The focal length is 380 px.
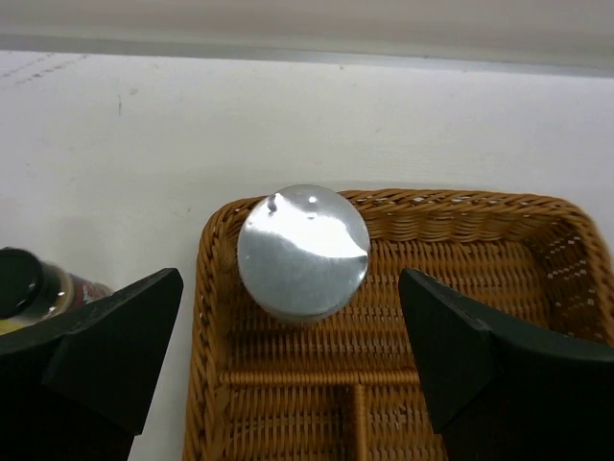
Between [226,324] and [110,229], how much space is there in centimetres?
14.3

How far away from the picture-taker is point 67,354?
3.15 inches

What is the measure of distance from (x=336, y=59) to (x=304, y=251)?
0.31 m

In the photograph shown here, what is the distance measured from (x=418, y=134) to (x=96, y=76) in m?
0.33

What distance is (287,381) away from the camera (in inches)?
9.13

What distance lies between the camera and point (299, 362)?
289 millimetres

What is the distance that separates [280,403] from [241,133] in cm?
24.3

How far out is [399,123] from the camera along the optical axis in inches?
14.68

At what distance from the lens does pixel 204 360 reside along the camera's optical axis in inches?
9.38

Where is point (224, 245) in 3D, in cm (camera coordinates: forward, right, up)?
(26.9, -5.4, -0.7)

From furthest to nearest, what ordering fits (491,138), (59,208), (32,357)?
(491,138), (59,208), (32,357)

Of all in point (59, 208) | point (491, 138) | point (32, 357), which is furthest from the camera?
point (491, 138)

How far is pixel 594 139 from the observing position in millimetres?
375

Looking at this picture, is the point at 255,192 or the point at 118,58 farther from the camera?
the point at 118,58

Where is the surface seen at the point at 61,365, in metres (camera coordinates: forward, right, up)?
(0.078, -0.050, -0.027)

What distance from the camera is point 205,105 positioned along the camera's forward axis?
37.2cm

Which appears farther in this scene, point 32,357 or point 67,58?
point 67,58

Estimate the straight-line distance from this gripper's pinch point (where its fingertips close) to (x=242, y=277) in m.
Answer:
0.02

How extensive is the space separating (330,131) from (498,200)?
166 millimetres

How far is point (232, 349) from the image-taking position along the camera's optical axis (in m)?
0.29

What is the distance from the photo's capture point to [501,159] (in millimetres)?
363

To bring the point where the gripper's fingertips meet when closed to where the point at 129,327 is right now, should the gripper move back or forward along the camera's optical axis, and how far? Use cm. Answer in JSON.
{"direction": "back", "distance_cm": 4.1}

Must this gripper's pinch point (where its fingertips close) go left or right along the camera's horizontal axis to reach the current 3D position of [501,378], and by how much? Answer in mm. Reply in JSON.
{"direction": "right", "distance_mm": 45}

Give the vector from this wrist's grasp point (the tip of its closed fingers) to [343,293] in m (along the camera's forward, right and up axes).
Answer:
(0.007, 0.023, -0.007)

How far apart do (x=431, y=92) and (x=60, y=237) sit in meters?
0.38

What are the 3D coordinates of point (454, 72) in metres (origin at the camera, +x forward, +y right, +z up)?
(0.397, 0.165, 0.175)

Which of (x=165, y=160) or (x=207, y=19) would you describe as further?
(x=207, y=19)
